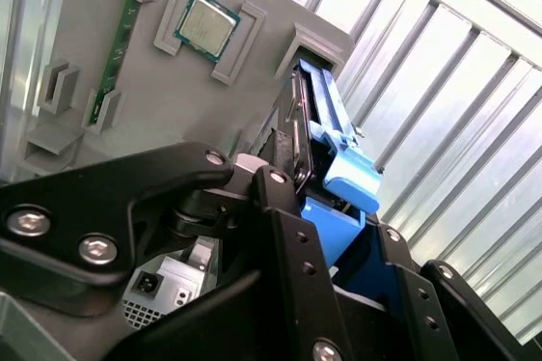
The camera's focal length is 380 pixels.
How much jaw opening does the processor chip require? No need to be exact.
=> roughly 4cm
